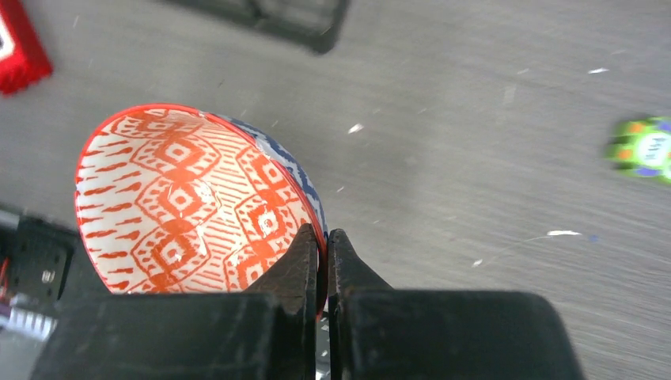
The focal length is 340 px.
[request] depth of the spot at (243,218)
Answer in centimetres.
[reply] approximately 17.4 cm
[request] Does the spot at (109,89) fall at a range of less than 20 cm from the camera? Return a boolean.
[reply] false
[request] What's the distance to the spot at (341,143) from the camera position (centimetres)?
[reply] approximately 34.9 cm
